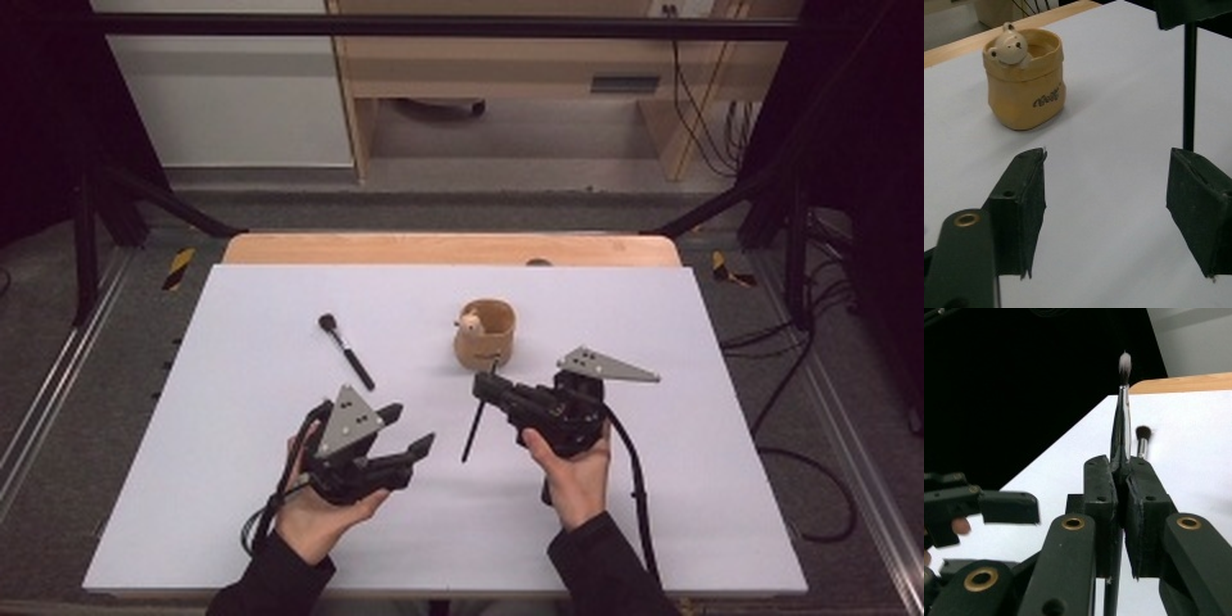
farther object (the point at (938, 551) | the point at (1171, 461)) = the point at (938, 551)
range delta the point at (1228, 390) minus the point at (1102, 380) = -1163 mm
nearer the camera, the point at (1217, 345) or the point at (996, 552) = the point at (996, 552)
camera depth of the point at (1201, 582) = 51 mm
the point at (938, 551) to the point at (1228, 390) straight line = 524 mm
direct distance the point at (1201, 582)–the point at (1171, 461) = 317 mm
